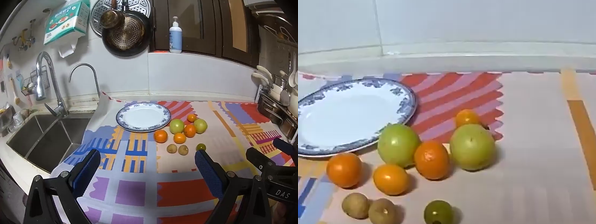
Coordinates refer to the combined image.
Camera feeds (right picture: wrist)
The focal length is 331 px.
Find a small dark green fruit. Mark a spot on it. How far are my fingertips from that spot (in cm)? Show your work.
Where the fingertips would meet: at (478, 223), depth ≈ 12.9 cm
Small dark green fruit: at (438, 215), depth ≈ 28.7 cm
Forward = object depth − fingertip depth = 28.7 − 12.9 = 15.8 cm
Right of the fingertips ≈ -3.4 cm
Down from the fingertips ≈ 3.8 cm
Straight-line distance = √(forward² + right² + down²) = √(15.8² + (-3.4)² + 3.8²) = 16.6 cm
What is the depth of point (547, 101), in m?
0.485
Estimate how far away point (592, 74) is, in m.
0.531
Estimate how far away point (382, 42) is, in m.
0.555
